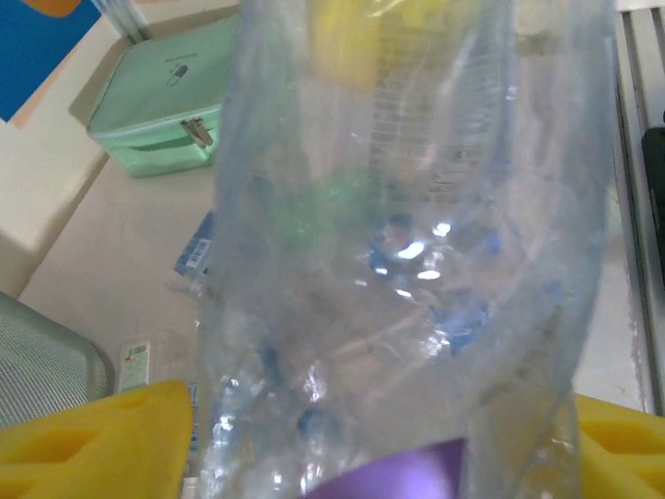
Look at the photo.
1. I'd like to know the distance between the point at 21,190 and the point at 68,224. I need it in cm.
about 7.2 cm
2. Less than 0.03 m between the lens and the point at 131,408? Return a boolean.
false
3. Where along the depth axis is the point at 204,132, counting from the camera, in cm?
about 52.0 cm
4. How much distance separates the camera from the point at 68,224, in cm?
about 60.6 cm
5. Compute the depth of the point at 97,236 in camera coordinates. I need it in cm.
about 57.0 cm
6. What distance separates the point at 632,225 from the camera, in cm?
about 36.7 cm
